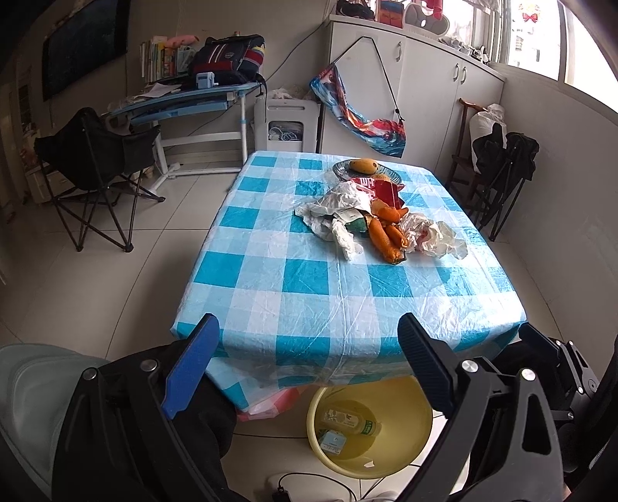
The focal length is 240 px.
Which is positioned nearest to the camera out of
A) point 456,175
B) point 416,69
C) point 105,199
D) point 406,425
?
point 406,425

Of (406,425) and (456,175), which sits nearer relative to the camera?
(406,425)

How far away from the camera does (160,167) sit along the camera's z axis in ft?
4.224

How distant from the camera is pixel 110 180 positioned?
0.711 m

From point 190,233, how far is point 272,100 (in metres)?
0.796

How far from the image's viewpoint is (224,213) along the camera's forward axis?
37.3 cm

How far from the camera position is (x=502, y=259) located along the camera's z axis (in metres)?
0.997

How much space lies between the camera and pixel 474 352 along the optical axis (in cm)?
25.4

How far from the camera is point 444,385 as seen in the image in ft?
0.200

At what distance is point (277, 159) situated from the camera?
54.3cm

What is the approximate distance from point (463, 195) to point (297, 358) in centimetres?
154.8

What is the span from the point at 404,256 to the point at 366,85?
3.787 feet

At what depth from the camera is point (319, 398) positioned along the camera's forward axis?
330 mm

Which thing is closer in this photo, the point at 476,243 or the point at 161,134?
the point at 476,243

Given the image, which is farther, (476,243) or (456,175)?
(456,175)

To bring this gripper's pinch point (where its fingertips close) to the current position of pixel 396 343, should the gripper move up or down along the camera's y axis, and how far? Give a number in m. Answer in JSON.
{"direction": "down", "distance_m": 0.064}

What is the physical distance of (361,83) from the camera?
101.7cm

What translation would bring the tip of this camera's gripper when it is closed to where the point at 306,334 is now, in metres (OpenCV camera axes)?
(0.000, 0.050, 0.101)

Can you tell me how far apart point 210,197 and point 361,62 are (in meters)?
1.092

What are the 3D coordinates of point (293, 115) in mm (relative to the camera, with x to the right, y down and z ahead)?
(-74, -732, 1144)

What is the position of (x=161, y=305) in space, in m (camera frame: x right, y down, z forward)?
(-0.508, 0.192, 0.705)

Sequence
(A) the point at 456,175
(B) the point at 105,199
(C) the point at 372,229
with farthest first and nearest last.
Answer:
1. (A) the point at 456,175
2. (B) the point at 105,199
3. (C) the point at 372,229

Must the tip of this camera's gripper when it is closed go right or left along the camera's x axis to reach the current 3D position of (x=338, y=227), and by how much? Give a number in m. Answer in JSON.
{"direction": "right", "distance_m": 0.043}

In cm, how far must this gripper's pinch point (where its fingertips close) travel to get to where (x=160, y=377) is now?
8.6

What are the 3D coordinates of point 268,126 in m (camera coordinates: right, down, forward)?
(-0.217, -0.697, 1.197)

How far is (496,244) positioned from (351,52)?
1341 mm

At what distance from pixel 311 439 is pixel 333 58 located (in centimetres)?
143.0
